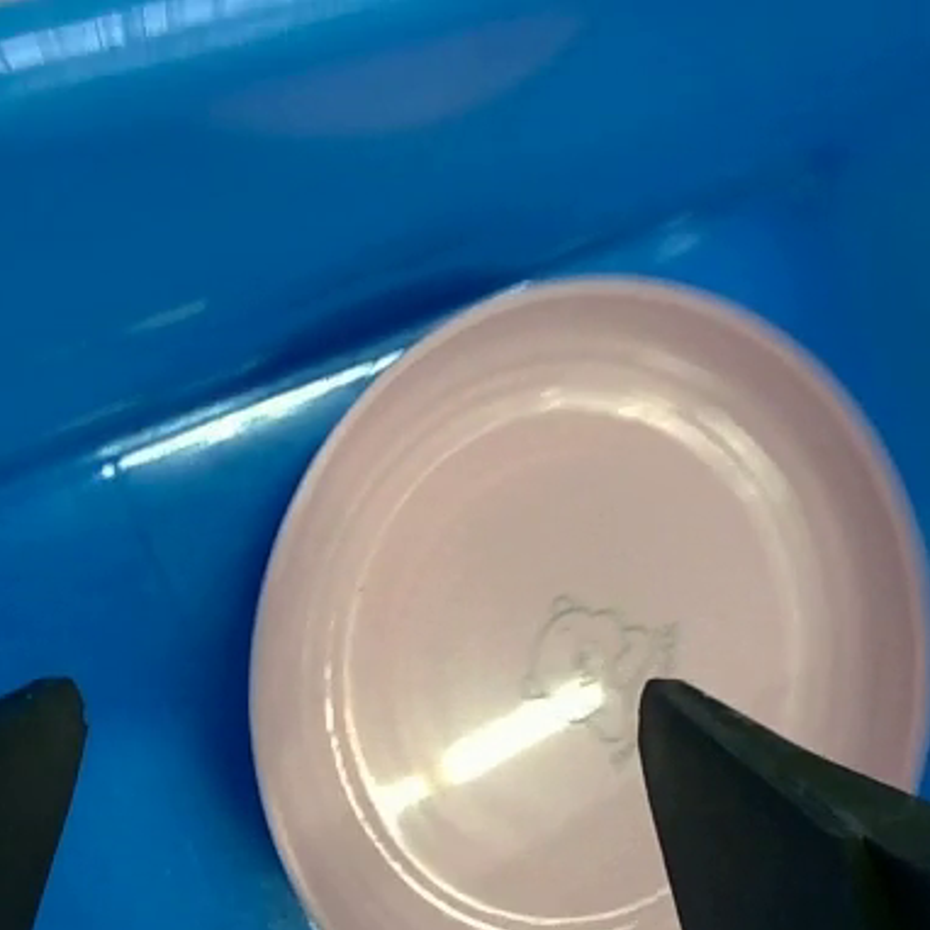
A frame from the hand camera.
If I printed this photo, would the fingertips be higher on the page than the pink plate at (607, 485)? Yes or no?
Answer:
No
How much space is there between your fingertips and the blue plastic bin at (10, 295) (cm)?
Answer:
9.1 cm
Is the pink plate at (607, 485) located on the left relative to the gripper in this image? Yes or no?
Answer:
No
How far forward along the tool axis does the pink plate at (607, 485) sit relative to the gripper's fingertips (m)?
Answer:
0.112 m
